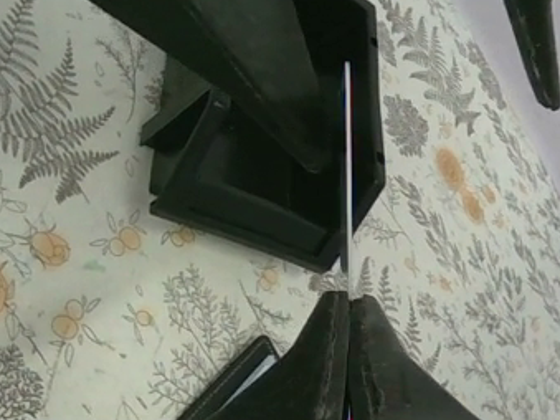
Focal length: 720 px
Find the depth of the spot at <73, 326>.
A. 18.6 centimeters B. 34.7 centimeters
B
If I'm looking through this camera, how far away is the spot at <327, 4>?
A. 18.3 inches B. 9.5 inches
A
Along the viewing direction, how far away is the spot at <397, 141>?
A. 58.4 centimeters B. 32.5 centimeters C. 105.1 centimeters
A
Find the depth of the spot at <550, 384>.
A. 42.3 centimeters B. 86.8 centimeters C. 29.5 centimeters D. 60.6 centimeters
D
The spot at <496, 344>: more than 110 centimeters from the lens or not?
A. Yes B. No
B
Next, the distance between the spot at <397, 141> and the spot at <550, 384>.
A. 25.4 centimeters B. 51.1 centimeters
A
